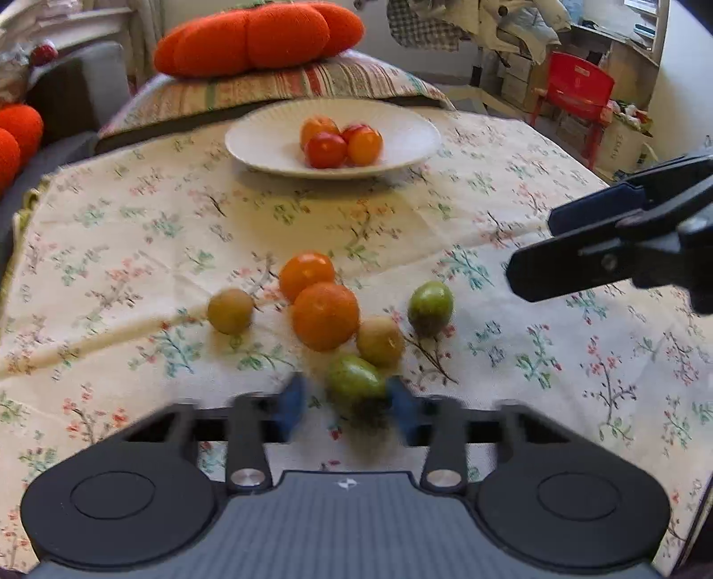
In the real scene, the point at <197, 426> and the point at <547, 95> are separated by 157 centimeters, point to point.
From the lens, the point at <419, 204> is about 27 centimeters away.
Measured from the camera, the point at <197, 426> is 8 centimeters away.
The point at <468, 145> sits 39 centimeters from the camera.
By my estimate, the point at <150, 197> is 28 centimeters from the camera.
